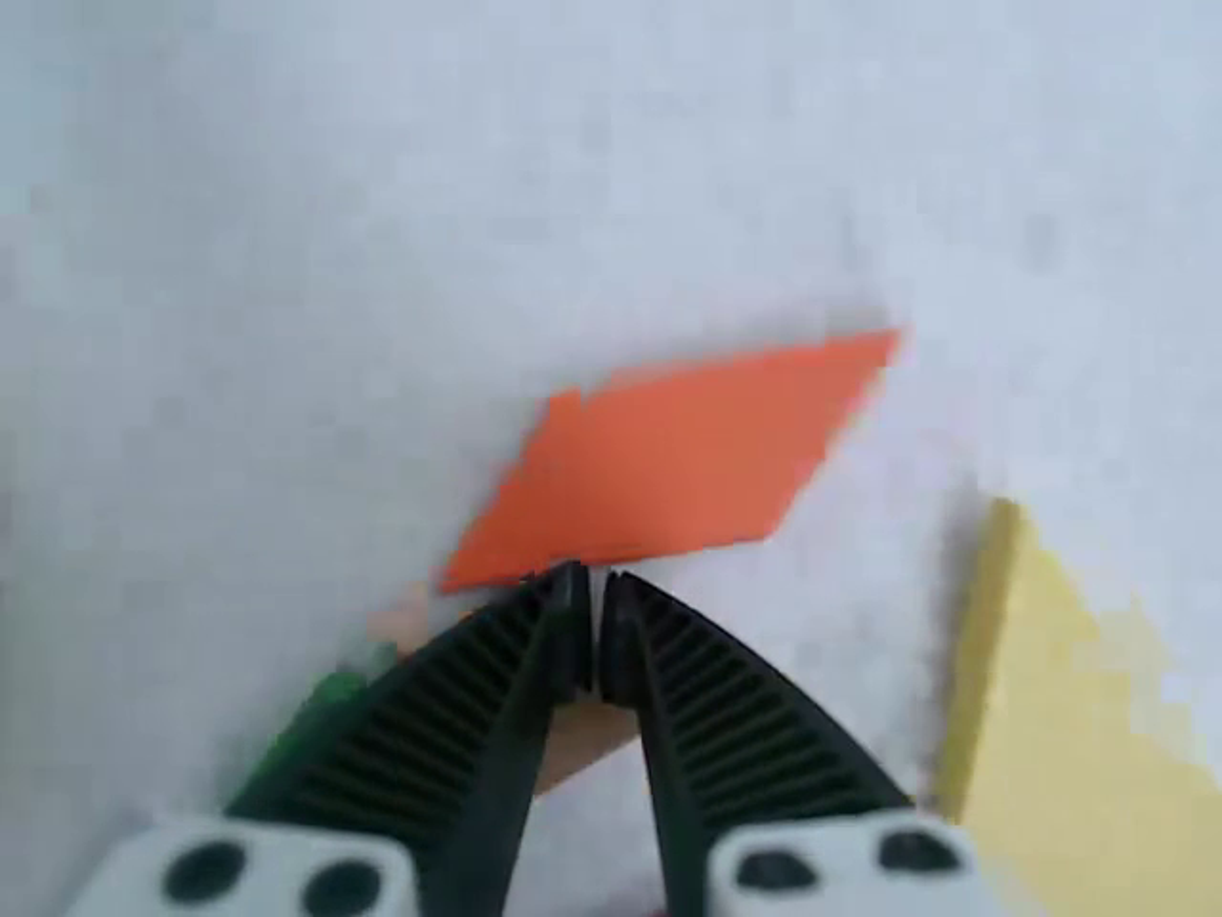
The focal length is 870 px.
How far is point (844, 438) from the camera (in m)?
0.13
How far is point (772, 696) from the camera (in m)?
0.10
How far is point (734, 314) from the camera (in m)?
0.12
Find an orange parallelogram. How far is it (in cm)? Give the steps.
Position in the image: (669, 459)
Edge pixels: (654, 368), (685, 553)
Size in pixels = sqrt((685 - 654)^2 + (553 - 368)^2) = 188 px
True size: about 2.8 cm
Distance = focal length * true size / size in pixels = 870 * 2.8 / 188 = 13.0 cm
